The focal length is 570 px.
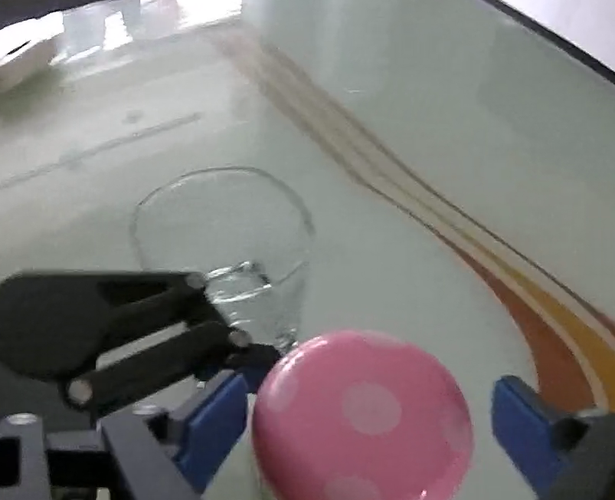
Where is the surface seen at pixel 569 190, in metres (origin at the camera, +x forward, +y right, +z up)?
(0.471, 0.234, 0.055)

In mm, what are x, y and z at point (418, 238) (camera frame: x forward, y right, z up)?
(409, 81, 9)

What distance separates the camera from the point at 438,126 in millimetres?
513

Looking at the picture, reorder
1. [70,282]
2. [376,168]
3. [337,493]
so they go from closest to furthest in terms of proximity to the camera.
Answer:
[337,493], [70,282], [376,168]

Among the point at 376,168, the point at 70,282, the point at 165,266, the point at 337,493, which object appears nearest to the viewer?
the point at 337,493

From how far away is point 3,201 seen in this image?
0.40 metres

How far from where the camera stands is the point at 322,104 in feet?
1.70

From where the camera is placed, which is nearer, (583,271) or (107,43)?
(583,271)

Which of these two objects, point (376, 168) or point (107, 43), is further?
point (107, 43)

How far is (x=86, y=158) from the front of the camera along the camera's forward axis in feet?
1.46

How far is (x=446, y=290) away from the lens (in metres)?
0.38

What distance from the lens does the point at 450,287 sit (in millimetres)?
381

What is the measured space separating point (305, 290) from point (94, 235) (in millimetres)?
157

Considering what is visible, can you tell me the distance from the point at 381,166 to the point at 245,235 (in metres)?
0.14

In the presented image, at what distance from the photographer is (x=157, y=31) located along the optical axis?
0.60 m

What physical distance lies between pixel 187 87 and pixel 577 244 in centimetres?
38.0

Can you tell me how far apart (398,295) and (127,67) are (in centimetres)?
37.0

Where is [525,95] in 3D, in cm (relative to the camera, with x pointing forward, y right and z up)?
(57.4, 23.5, 17.1)

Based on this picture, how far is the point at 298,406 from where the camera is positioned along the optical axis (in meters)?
0.13

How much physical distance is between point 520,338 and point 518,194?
0.500 feet

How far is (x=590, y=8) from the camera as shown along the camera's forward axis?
183.5 cm

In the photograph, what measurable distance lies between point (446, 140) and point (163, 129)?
252 mm

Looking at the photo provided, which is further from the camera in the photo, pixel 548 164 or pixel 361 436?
pixel 548 164
